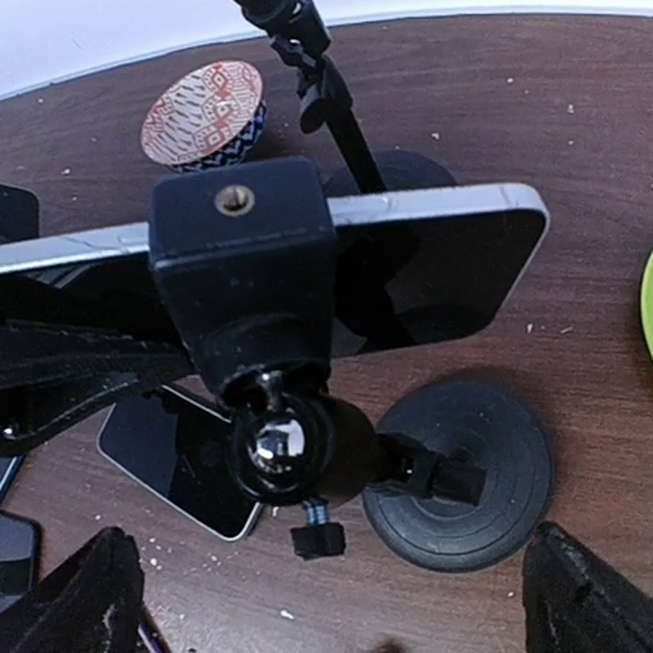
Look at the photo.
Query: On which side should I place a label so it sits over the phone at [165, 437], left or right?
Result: Left.
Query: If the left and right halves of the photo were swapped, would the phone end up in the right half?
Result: Yes.
